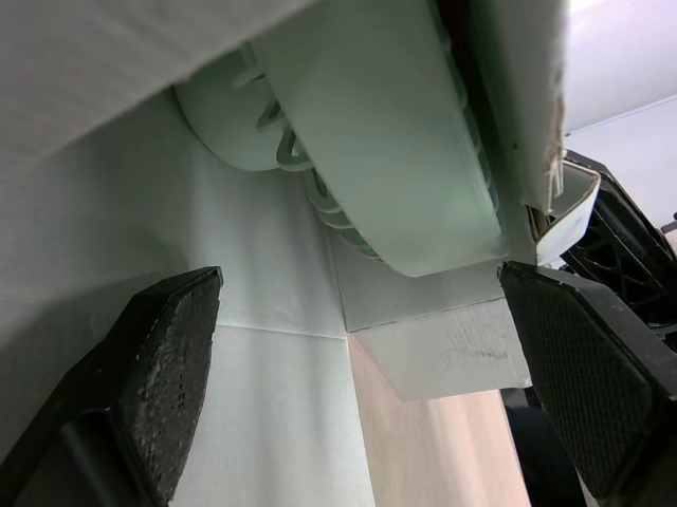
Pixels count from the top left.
1. How far from the camera would you say pixel column 312, row 408 is? Roughly is fine.
The depth is 0.13 m.
2. Where along the depth axis is pixel column 465, row 224, counting from the camera? Roughly is fine.
Looks like 0.08 m.
3. Checking: how far is pixel column 454, row 238 from my camera right now? Roughly is fine.
Around 0.08 m.
4. what is distance between pixel column 218, row 411 and pixel column 454, row 238
Roughly is fine.
That's roughly 0.06 m.
5. I need to know which of pixel column 384, row 203 and pixel column 182, row 127 is farther from the camera.
Pixel column 182, row 127 lies farther out.
